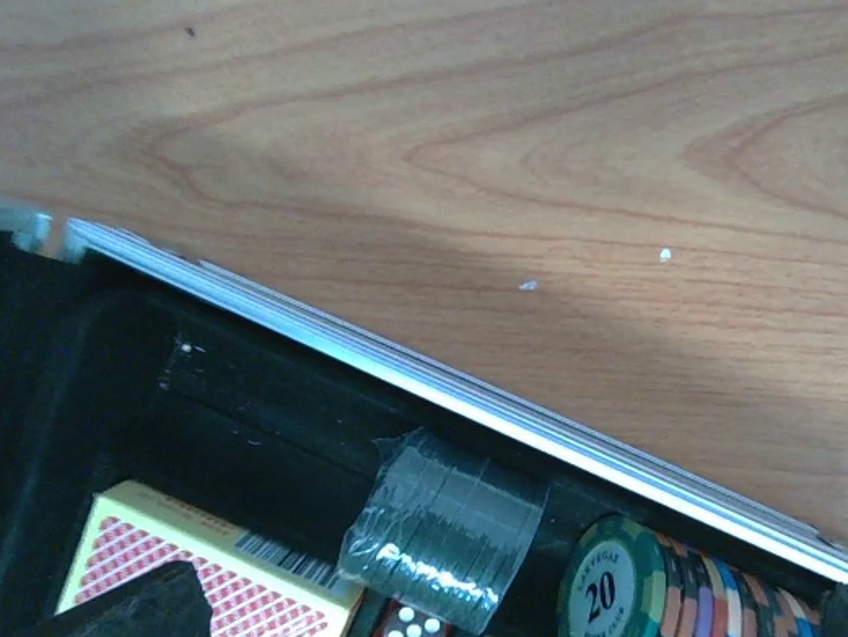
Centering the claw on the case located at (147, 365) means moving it 9.1 cm to the left and 0.6 cm up.
